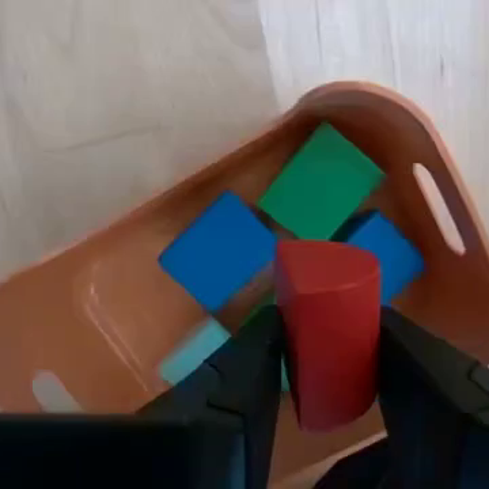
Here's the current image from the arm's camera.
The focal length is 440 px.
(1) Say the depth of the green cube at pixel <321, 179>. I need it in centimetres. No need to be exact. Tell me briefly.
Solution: In this image, the depth of the green cube at pixel <321, 179> is roughly 16 centimetres.
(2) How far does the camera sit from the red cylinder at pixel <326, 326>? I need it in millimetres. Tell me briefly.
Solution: The red cylinder at pixel <326, 326> sits 85 millimetres from the camera.
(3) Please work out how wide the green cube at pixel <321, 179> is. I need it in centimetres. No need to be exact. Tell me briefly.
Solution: Measured across, the green cube at pixel <321, 179> comes to 4 centimetres.
